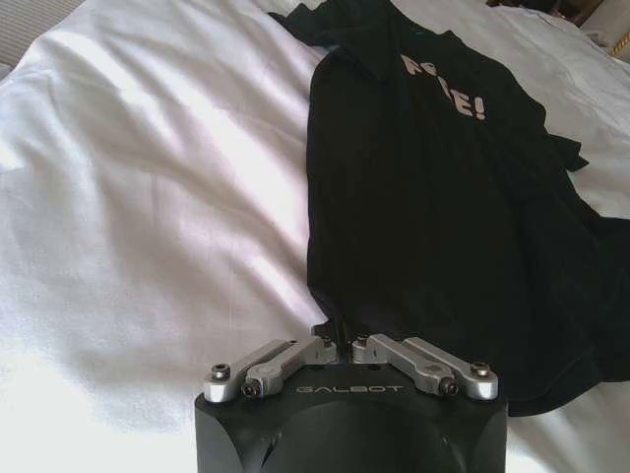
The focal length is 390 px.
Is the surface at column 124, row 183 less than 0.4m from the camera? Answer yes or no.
yes
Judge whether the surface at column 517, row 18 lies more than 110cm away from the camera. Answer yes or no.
yes
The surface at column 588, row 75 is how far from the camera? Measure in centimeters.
Estimated at 118.6cm.
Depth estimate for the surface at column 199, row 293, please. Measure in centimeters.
The camera is 19.3cm from the surface at column 199, row 293.
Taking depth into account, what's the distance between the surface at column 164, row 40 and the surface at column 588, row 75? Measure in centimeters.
Somewhere around 134.1cm.
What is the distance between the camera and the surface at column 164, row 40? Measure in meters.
It's 0.319m away.
